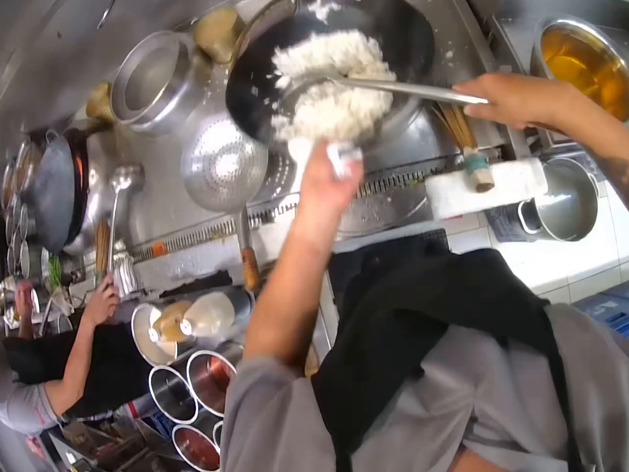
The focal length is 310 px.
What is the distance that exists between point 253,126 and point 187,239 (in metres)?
0.458

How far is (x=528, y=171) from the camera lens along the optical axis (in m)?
0.556

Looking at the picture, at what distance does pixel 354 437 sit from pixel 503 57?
33.60 inches

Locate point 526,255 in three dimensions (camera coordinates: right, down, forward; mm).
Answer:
(1097, 102, 1303)

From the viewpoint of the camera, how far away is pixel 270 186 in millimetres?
806

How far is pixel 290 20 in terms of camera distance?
61.7 centimetres

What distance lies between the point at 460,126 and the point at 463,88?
0.324 m

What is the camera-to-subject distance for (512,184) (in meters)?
0.567

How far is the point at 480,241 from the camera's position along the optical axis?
50.66 inches

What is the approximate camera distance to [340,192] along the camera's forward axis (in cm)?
40.9

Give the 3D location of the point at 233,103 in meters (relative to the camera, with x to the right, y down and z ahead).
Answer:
(-0.193, -0.294, 0.625)

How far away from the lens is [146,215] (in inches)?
36.44

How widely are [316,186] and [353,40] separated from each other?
33.7cm

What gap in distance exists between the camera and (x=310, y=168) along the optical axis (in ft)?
1.345

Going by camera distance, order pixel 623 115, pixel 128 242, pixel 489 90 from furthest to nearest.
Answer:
pixel 128 242
pixel 623 115
pixel 489 90

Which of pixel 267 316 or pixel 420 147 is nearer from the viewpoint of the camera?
pixel 267 316

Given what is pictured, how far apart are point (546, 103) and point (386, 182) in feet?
1.692

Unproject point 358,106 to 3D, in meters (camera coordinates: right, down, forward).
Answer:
(0.075, -0.240, 0.525)

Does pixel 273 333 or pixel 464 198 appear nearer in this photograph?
pixel 273 333

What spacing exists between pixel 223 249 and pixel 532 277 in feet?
4.853

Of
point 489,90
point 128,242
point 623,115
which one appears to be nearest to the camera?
point 489,90

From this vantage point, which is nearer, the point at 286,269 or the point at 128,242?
the point at 286,269

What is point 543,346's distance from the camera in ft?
0.599
